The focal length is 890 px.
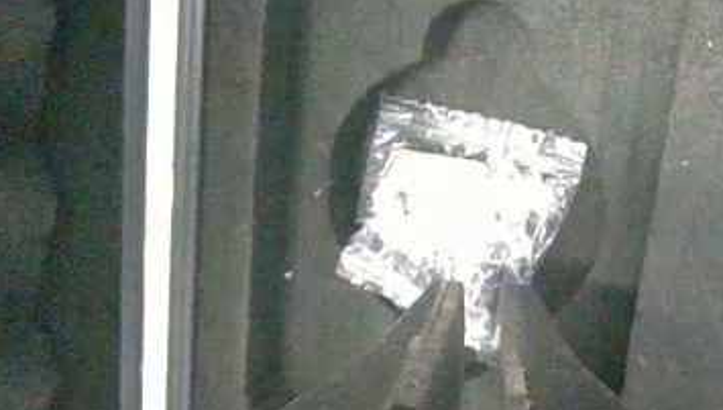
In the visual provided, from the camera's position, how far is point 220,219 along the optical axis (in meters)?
0.163

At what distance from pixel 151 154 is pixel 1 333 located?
40 millimetres

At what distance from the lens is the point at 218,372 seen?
171 millimetres

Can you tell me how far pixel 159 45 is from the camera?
153mm

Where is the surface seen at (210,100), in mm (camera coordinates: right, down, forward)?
(-25, -18, 157)

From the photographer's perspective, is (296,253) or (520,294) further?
(296,253)

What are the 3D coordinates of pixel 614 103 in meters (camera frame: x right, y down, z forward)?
(0.041, -0.017, 0.140)

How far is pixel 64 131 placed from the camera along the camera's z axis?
16.0 centimetres

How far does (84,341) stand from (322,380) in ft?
0.143

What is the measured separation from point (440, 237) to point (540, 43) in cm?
4.0

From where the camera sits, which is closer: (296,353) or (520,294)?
(520,294)

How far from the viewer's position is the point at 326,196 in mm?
166

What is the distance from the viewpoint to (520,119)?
156mm

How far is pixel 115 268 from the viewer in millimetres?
165

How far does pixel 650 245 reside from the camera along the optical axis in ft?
0.429

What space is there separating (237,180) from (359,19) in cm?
3.5

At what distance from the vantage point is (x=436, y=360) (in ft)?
0.362

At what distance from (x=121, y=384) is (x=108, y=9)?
0.221ft

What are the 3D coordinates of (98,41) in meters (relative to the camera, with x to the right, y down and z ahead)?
(-0.042, -0.027, 0.154)

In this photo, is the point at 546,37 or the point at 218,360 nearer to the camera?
the point at 546,37
